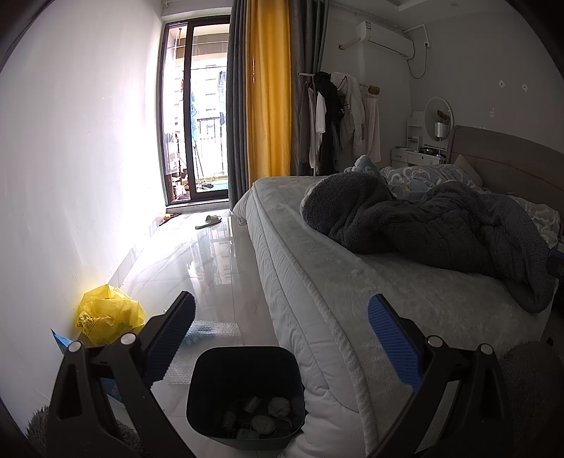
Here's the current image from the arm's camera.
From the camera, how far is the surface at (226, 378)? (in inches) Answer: 17.5
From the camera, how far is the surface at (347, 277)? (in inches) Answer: 15.7
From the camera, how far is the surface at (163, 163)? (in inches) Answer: 77.1
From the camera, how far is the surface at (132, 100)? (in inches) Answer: 44.1
